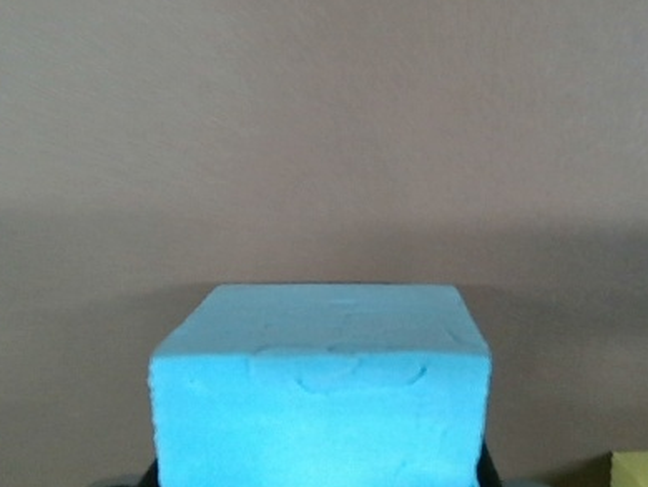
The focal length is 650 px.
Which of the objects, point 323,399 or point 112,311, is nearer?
point 323,399

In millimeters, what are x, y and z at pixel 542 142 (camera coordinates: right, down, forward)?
(62, -29, 178)

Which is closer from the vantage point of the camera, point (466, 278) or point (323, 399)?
point (323, 399)

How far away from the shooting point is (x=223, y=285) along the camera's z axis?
18.8cm

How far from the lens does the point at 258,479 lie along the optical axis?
12.2 cm

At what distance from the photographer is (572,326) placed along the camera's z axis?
18.5 cm

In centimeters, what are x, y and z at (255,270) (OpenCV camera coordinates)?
(-1.9, 0.7, 18.7)

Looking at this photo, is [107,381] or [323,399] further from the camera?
[107,381]

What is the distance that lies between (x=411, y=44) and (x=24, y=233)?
0.398 feet

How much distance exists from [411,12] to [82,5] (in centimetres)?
9.1

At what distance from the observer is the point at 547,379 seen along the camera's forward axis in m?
0.187

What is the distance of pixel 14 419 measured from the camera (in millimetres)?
196

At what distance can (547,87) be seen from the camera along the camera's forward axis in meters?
0.175

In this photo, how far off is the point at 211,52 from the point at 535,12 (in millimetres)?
91

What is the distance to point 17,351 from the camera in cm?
19.3

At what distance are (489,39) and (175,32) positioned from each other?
0.286 ft

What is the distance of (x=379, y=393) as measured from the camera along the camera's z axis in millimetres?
116

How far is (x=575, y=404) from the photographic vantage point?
0.188 metres

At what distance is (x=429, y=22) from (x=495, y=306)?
0.083 m

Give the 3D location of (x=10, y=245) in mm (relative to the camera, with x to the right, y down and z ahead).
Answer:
(-88, 0, 189)

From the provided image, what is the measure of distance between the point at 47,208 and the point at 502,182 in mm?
129
